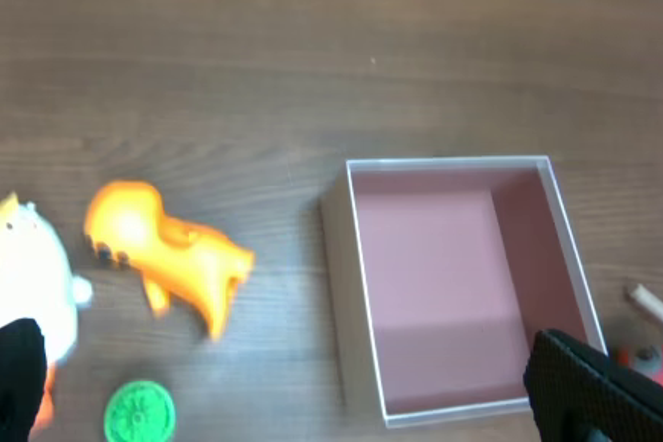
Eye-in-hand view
[request] To put the orange toy located at <192, 265> on the opposite side of the white duck toy located at <28, 287> in the camera's view, should it be moved right or left?
[reply] Left.
[request] Turn this photo 90° to the right: does the white duck toy located at <28, 287> end up below or above the orange toy located at <192, 265>?
[reply] Above.
